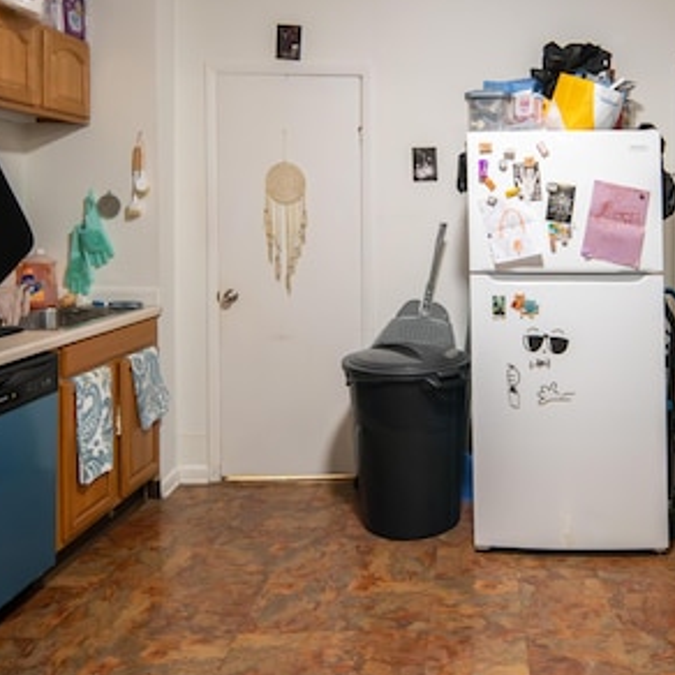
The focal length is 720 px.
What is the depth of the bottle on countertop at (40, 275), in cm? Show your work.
Opposite edges: (36, 248), (36, 309)
True size ≈ 26.3 cm
Size in the image = 309 − 248 = 61 px
Depth = focal length × true size / size in the image = 720 × 26.3 / 61 = 310.4 cm
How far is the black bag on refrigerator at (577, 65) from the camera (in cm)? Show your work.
Opposite edges: (531, 78), (610, 52)
True size ≈ 37.4 cm
Size in the image = √((610 − 531)² + (78 − 52)²) = 83 px
Depth = focal length × true size / size in the image = 720 × 37.4 / 83 = 324.4 cm
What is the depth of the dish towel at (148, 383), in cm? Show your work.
Opposite edges: (143, 348), (156, 424)
True size ≈ 33.7 cm
Size in the image = √((156 − 143)² + (424 − 348)²) = 77 px
Depth = focal length × true size / size in the image = 720 × 33.7 / 77 = 315.1 cm
